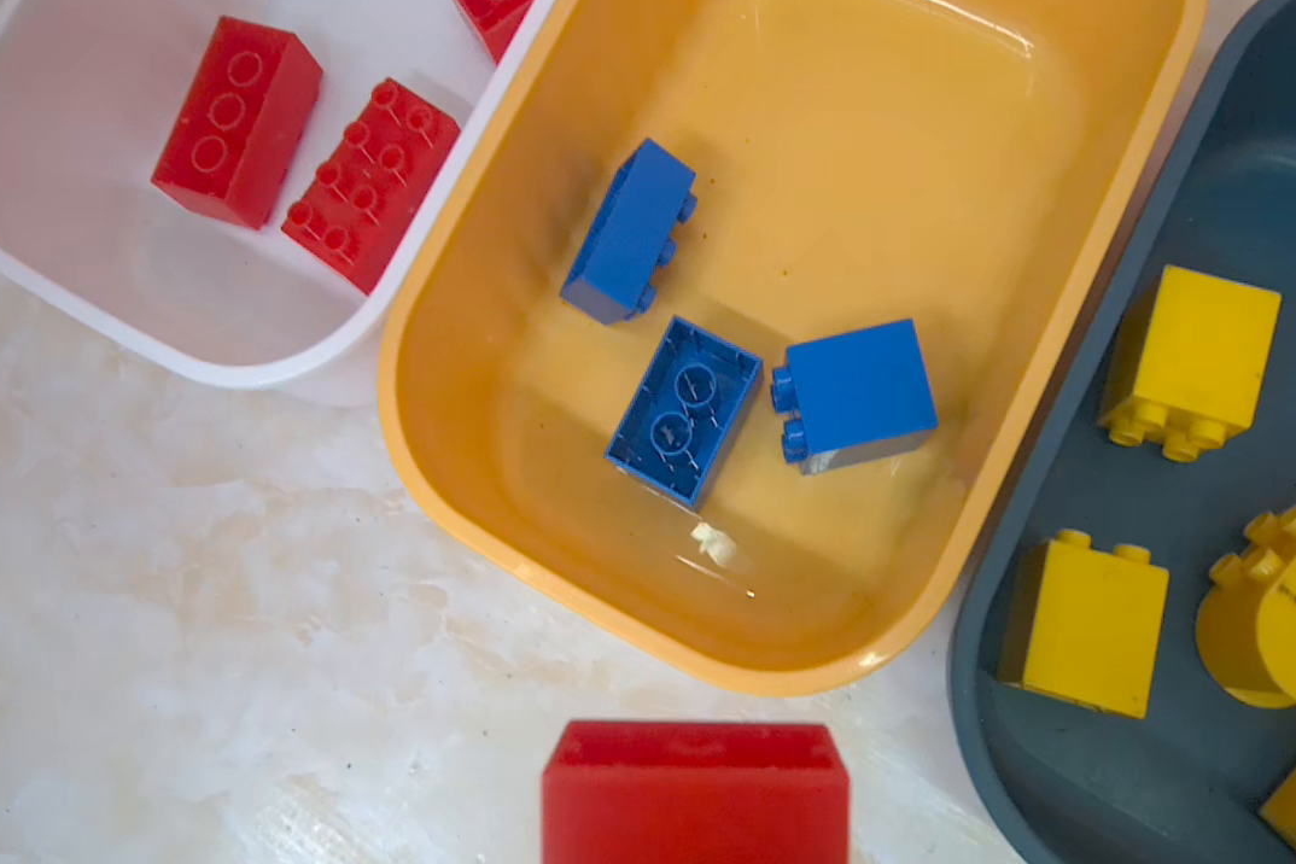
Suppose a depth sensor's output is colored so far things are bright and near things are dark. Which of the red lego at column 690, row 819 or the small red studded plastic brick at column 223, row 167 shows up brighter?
The small red studded plastic brick
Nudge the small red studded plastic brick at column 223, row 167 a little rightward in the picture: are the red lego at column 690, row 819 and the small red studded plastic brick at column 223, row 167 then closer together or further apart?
Closer together
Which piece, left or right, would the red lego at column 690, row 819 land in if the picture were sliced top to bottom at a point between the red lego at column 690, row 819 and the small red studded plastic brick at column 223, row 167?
Right
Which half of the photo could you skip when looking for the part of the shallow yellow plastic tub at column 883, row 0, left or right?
Left
